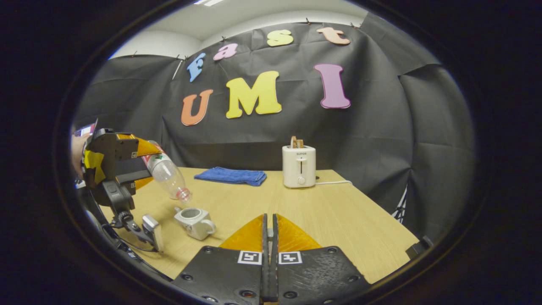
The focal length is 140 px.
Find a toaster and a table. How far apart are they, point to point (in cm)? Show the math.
Toaster: pixel (299, 165), depth: about 48.0 cm
Table: pixel (338, 212), depth: about 29.4 cm
Offset in the image plane: about 14.7 cm
Depth offset = 48.0 - 29.4 = 18.6 cm
Distance = sqrt(offset in the image plane^2 + depth offset^2) = sqrt(14.7^2 + 18.6^2) = 23.7 cm
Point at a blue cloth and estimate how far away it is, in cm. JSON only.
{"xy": [231, 175], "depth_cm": 62.6}
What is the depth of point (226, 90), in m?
0.789
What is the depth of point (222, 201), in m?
0.390
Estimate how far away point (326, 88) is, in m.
0.564
